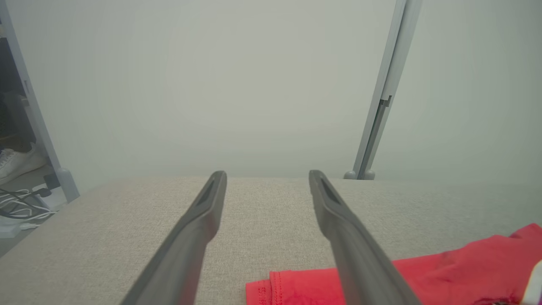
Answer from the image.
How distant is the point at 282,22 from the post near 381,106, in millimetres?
398
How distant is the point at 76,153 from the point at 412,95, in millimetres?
1077
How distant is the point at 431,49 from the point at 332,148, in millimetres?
413
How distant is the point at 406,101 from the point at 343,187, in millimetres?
461
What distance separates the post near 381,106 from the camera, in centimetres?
66.1
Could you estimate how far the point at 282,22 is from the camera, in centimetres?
53.3
